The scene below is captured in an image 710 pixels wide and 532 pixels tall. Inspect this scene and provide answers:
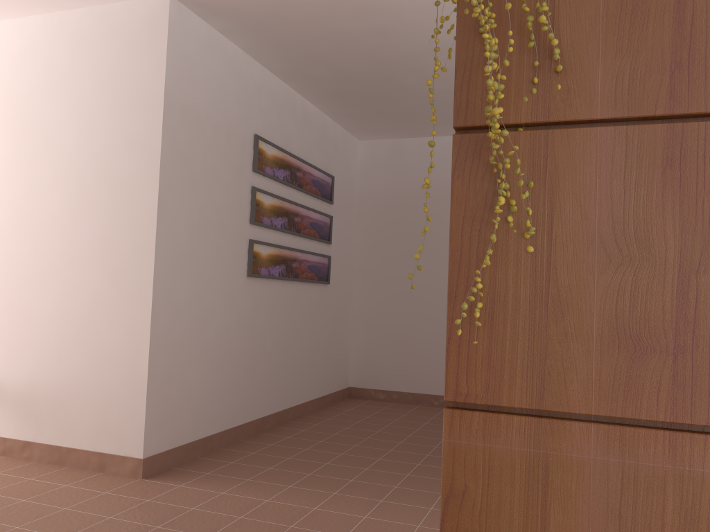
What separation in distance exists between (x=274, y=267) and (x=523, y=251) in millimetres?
3616

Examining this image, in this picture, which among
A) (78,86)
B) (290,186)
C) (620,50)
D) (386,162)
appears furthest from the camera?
(386,162)

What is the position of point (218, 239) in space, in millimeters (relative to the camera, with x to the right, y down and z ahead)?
(-823, -161, 3697)

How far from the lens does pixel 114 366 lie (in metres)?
3.19

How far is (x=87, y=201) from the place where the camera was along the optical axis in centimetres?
332

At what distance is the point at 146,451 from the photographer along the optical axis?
3.12 m

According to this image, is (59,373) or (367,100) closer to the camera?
(59,373)

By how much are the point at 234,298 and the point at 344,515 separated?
1.66 metres

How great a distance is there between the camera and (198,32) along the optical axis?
11.4 ft

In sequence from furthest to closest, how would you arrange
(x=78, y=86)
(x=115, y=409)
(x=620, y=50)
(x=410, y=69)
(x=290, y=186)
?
(x=290, y=186), (x=410, y=69), (x=78, y=86), (x=115, y=409), (x=620, y=50)

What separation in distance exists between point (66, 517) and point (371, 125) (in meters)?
3.98

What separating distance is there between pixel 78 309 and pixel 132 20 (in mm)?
1579

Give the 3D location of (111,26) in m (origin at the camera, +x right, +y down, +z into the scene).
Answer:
(-1.32, -1.30, 3.34)

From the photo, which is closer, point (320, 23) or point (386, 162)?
point (320, 23)

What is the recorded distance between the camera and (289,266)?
4.61 meters

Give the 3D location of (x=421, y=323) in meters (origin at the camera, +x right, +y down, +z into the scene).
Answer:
(0.62, 0.54, 5.71)

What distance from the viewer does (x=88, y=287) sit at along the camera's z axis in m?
3.28

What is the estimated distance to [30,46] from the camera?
3528 mm

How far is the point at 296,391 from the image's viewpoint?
4783 millimetres

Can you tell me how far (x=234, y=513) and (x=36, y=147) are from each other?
2303mm

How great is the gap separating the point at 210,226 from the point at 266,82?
1.22m

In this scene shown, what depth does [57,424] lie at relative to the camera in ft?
10.8
